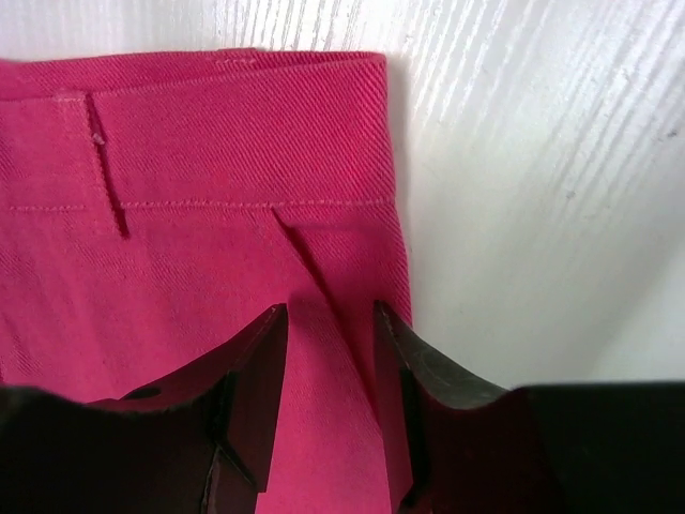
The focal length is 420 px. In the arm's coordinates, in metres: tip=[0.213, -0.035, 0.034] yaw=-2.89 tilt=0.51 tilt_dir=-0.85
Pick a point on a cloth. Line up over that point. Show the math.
Cloth: pixel (330, 316)
Spot straight below the gripper: (338, 299)
Gap right in the image: about -0.003 m
Gap up in the image: about -0.007 m
Image right, in the arm's axes = (cos(yaw), sin(yaw)) = (cos(-2.89), sin(-2.89)) = (-0.969, -0.249)
Image up, in the arm's axes = (-sin(yaw), cos(yaw)) = (0.249, -0.969)
Move = gap right * image right + gap up * image up = -0.003 * (-0.969, -0.249) + (-0.007) * (0.249, -0.969) = (0.001, 0.008) m
New position = tip + move = (0.213, -0.035) + (0.001, 0.008) = (0.214, -0.027) m
Distance to move = sqrt(0.001^2 + 0.008^2) = 0.008 m
Lined up before moving (within 0.02 m)? 0.008 < 0.02, so yes
